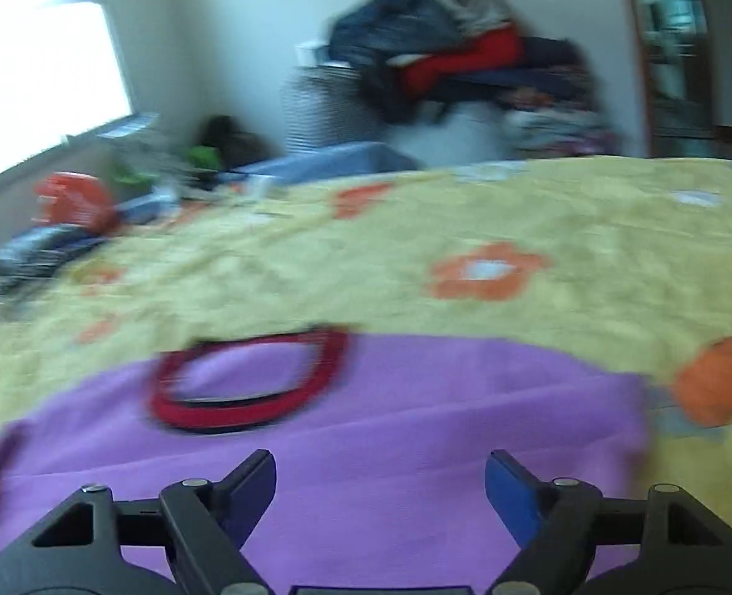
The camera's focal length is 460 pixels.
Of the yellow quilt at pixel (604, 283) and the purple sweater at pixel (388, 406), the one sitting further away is the yellow quilt.
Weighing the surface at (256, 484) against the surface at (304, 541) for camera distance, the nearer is the surface at (256, 484).
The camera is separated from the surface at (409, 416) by 0.228 m.
